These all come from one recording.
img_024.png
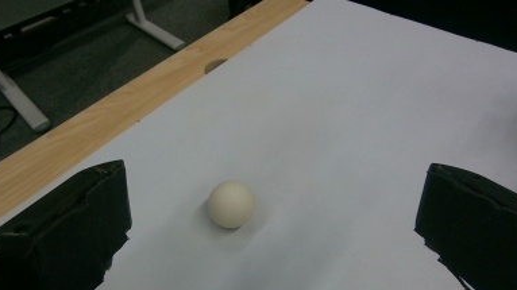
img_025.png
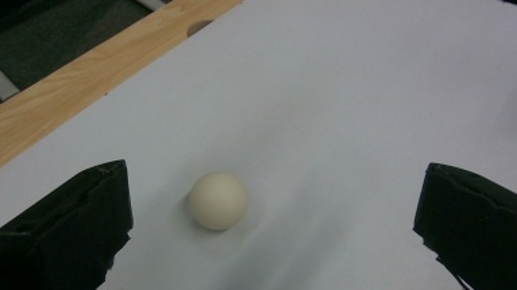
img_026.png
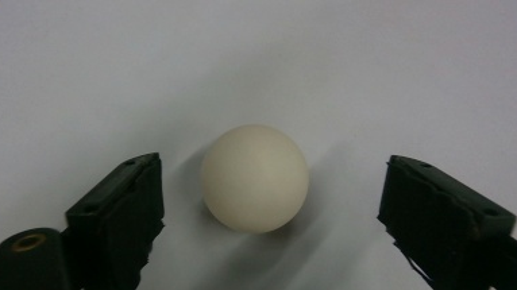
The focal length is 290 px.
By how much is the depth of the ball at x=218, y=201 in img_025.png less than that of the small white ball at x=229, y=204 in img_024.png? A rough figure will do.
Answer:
48 millimeters.
